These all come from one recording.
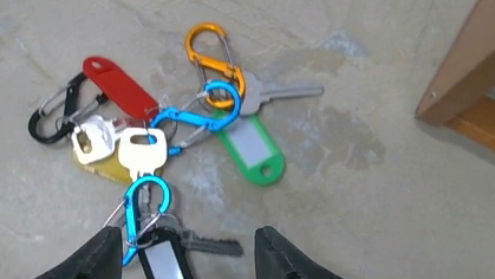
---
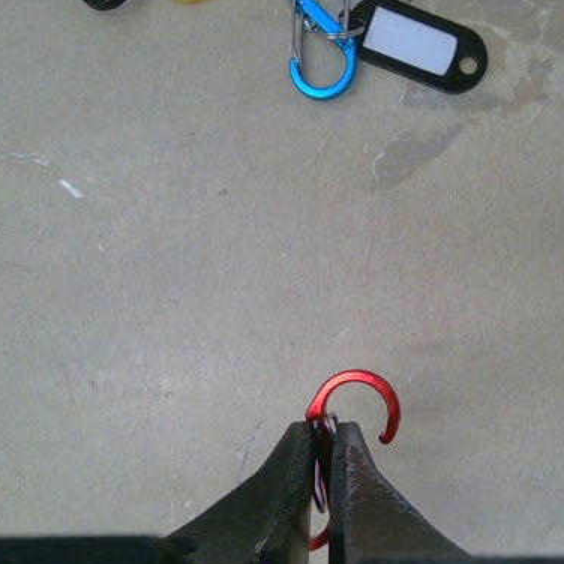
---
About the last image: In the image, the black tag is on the right.
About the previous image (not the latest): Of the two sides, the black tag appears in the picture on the left.
